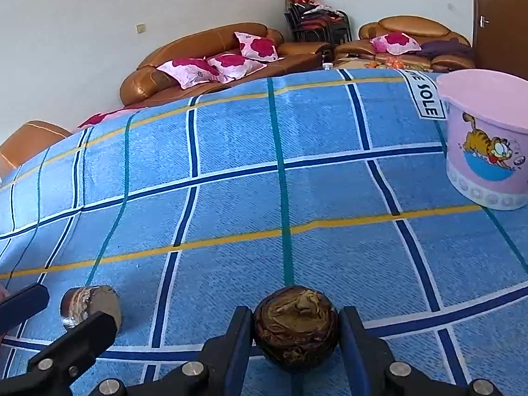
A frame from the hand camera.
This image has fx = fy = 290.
**Question:** Hauling the wrinkled brown fruit at 296,326 over to the pink cartoon cup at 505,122, which side of the wrinkled brown fruit at 296,326 is the trailing side, left or right?
**Answer:** Left

**Question:** So that the arms' paths don't cross, which object should the left-hand arm in the image handle, the pink cartoon cup or the wrinkled brown fruit at 296,326?
**Answer:** The wrinkled brown fruit

**Question:** With y growing downward, would a filter keeping objects whose y is greater than the y of the pink cartoon cup keep the wrinkled brown fruit at 296,326?
**Answer:** Yes

**Question:** Would the wrinkled brown fruit at 296,326 have a smaller row number than the pink cartoon cup in an image array where row 0 is the top?
**Answer:** No

